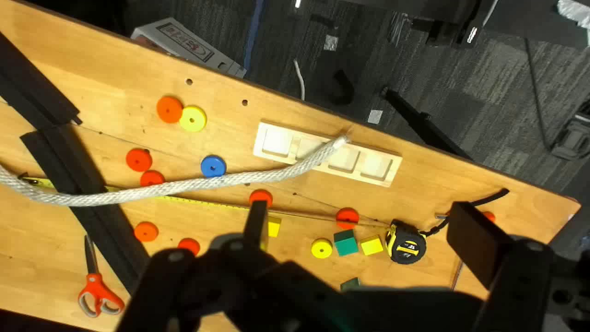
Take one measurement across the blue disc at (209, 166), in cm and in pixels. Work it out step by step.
Physical span: about 3.8 cm
Edges: (201, 166), (226, 166)
Span in the image = 226 - 201 = 25 px
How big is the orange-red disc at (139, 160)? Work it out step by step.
Physical span: about 3.9 cm
Edges: (126, 160), (151, 160)
Span in the image = 151 - 126 = 25 px
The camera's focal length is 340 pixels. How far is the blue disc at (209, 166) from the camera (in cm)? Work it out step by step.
Distance from the camera = focal length * physical span / span in the image = 340 * 3.8 / 25 = 51.7 cm
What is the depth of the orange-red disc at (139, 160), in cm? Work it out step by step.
Distance from the camera = focal length * physical span / span in the image = 340 * 3.9 / 25 = 53.0 cm
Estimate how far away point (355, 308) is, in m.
0.078
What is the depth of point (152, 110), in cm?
48.6
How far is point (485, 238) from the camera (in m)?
0.129
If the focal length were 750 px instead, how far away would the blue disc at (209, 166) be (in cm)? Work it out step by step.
Distance from the camera = focal length * physical span / span in the image = 750 * 3.8 / 25 = 114.0 cm
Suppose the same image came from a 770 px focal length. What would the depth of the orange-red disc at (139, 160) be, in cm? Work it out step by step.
Distance from the camera = focal length * physical span / span in the image = 770 * 3.9 / 25 = 120.1 cm
